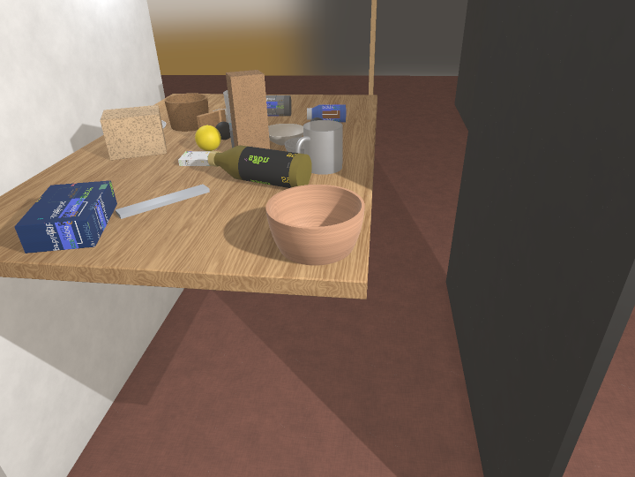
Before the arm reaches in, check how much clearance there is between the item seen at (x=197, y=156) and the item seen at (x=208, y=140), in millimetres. 23 mm
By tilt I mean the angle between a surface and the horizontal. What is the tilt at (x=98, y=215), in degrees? 90 degrees
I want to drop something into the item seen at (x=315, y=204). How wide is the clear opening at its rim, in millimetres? 130 mm
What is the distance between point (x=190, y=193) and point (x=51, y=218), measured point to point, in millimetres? 227 mm
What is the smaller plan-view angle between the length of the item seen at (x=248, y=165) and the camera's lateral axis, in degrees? 24 degrees
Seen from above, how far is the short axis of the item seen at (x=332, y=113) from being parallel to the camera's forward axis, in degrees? 2 degrees
